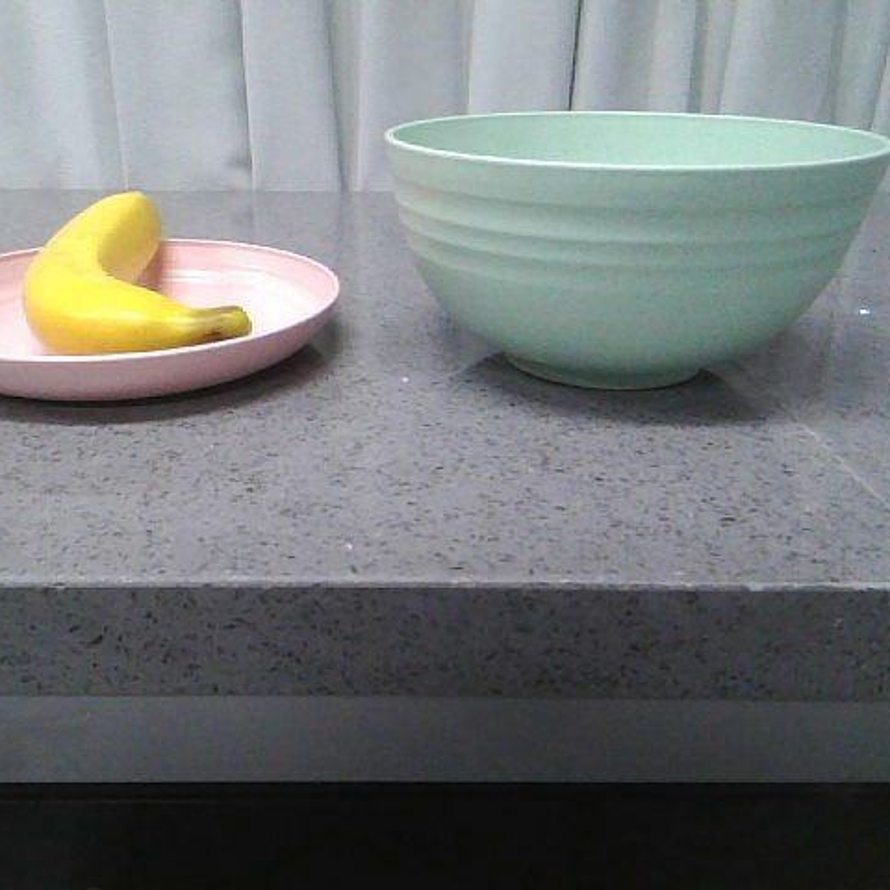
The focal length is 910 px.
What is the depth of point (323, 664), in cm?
26.0
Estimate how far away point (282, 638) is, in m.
0.26
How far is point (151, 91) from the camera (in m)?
0.80
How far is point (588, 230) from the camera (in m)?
0.30
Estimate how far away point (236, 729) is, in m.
0.29
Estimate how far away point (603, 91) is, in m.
0.80
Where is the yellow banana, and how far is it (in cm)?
(82, 293), 35.8 cm
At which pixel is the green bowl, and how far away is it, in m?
(583, 249), 0.308 m
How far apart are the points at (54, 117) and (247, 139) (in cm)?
18.0
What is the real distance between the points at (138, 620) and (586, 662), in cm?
12.7
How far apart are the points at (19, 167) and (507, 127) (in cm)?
54.9
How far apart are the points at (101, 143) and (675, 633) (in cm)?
73.5
